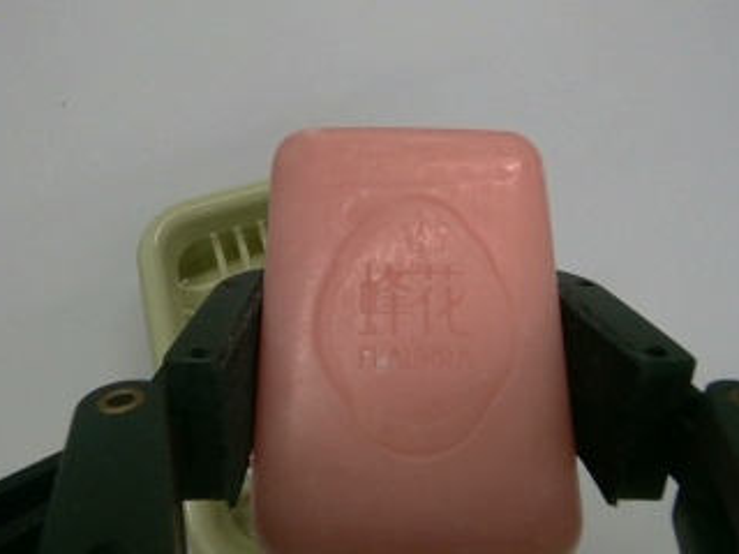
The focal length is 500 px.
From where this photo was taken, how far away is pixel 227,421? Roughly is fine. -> 3 inches.
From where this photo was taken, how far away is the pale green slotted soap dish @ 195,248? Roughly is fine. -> 7 inches.
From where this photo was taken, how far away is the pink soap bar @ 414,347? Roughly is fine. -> 3 inches.
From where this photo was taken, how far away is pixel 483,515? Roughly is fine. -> 3 inches.
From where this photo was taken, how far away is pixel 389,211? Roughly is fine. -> 3 inches.
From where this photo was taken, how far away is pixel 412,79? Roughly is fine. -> 9 inches.
